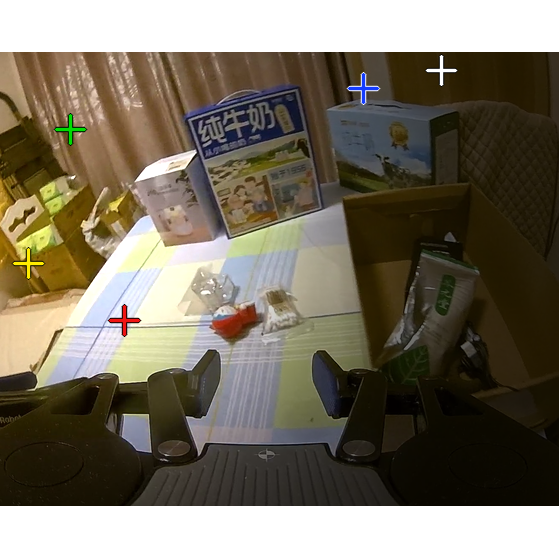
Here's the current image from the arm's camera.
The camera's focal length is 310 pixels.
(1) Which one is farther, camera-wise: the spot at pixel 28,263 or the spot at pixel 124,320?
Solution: The spot at pixel 28,263
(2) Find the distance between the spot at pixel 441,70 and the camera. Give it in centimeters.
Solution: 57.1 centimetres
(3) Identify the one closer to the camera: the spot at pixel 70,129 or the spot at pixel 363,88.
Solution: The spot at pixel 363,88
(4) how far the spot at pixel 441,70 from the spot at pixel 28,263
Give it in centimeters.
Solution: 179.1 centimetres
